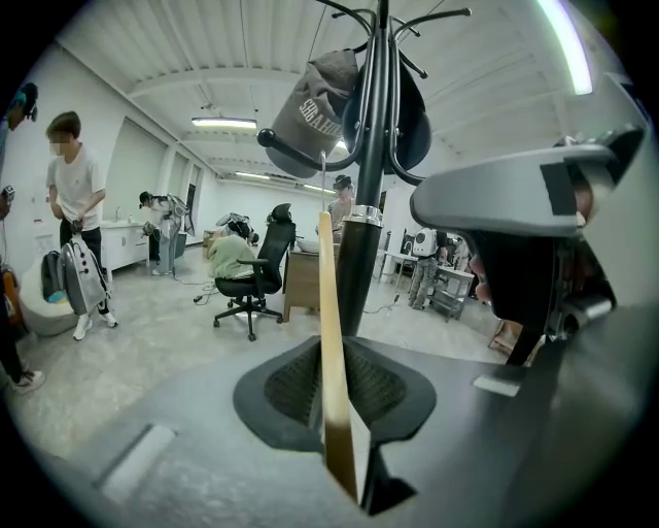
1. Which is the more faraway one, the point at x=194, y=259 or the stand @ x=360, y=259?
The point at x=194, y=259.
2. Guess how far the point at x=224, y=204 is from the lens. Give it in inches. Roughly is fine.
175 inches.
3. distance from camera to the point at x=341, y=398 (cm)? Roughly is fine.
7 centimetres.
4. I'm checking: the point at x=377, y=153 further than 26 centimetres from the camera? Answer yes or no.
No.
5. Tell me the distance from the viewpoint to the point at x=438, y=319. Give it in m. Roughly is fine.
2.13 metres.
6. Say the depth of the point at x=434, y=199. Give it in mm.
67 millimetres.
